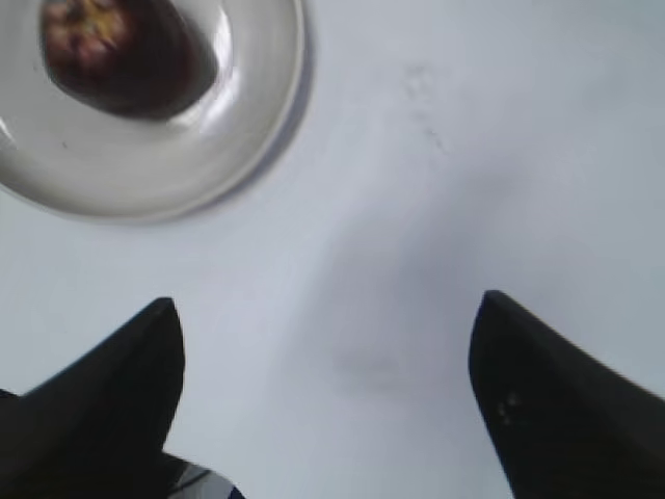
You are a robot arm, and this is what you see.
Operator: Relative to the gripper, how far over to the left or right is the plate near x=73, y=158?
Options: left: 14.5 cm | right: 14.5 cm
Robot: left: 14.5 cm
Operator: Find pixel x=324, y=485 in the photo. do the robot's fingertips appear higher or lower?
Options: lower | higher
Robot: higher
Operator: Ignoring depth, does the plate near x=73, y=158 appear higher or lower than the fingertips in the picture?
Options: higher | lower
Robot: higher
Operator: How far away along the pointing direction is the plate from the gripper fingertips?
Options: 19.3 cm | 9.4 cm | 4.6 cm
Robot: 19.3 cm
